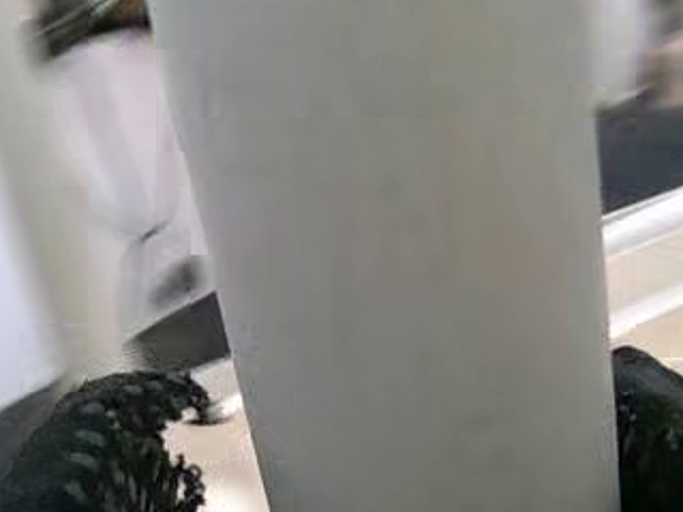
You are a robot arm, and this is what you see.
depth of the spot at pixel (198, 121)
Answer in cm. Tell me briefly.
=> Somewhere near 6.9 cm.
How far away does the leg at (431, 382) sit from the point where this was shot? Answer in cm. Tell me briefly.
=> 6.5 cm, roughly.
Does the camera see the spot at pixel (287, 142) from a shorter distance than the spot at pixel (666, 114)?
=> yes
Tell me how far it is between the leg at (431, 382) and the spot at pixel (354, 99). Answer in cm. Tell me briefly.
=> Estimated: 2.1 cm.
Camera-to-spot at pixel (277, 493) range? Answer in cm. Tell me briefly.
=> 7.6 cm, roughly.
